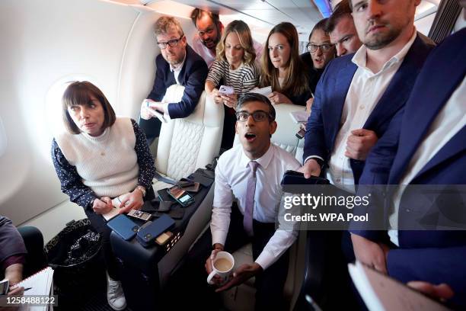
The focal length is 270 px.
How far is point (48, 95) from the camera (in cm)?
158.6
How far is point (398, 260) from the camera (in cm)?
77.2
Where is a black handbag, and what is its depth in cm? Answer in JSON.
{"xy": [76, 263], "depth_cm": 133.7}
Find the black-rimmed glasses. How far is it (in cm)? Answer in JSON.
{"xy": [254, 115], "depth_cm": 112.2}
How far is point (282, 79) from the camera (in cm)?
159.5
